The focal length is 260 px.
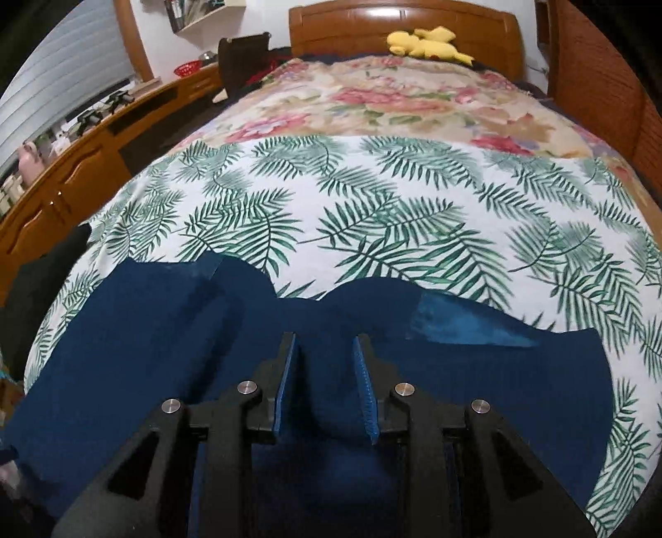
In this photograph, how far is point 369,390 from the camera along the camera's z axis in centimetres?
7.8

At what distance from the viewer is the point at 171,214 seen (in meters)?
0.34

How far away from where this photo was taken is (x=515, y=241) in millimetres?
206

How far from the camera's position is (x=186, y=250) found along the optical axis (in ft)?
0.92

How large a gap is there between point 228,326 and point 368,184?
230 mm

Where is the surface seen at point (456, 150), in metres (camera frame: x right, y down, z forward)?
(0.213, -0.199, 0.333)

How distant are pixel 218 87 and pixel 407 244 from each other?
1.78 meters

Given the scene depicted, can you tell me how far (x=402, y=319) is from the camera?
0.569 feet

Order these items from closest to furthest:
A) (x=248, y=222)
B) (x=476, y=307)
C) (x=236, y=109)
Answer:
(x=476, y=307) → (x=248, y=222) → (x=236, y=109)

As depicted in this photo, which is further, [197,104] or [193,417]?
[197,104]

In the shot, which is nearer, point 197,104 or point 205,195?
point 205,195

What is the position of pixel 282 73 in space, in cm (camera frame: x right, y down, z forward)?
(-21.5, -106.5, 102.2)

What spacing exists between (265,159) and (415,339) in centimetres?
37.5

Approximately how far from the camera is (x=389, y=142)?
37.0 cm

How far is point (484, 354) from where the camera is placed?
5.42 inches

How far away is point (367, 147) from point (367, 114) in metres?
0.21

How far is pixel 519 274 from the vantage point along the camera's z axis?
183 millimetres
